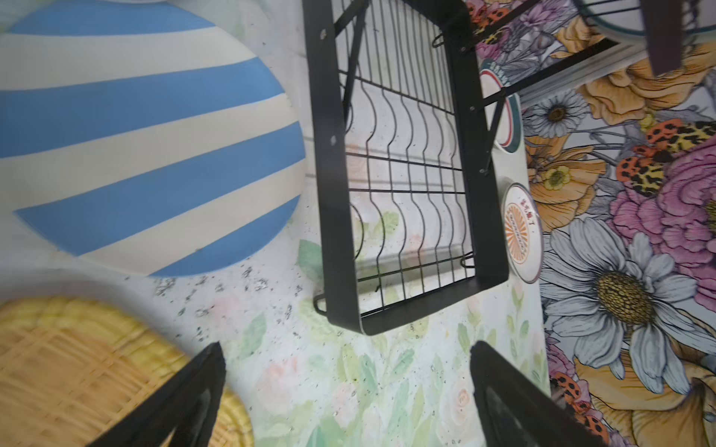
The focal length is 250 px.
**Question:** As pictured, is the dish rack at (408, 202) to the left or the right of the gripper fingers?
**Answer:** right

**Question:** To back off from the striped plate at (153, 155), should the gripper slide right or left?
**Answer:** right

**Question:** in terms of distance from the camera, is the striped plate at (153, 155) farther or closer than the dish rack at (408, 202)?
**Answer:** closer

